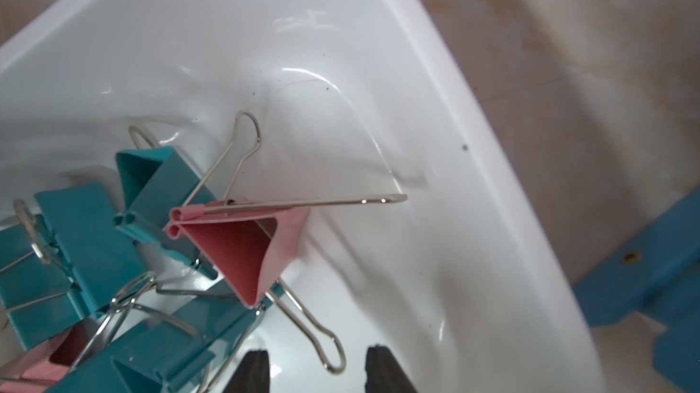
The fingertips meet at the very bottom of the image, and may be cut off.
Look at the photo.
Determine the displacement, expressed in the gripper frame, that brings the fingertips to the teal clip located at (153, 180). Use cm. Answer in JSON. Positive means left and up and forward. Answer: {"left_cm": 5, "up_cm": 5, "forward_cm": 2}
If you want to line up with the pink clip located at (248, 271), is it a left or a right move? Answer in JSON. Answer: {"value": "left"}
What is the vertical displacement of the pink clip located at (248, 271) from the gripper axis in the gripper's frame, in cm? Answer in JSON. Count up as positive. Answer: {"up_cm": 3}
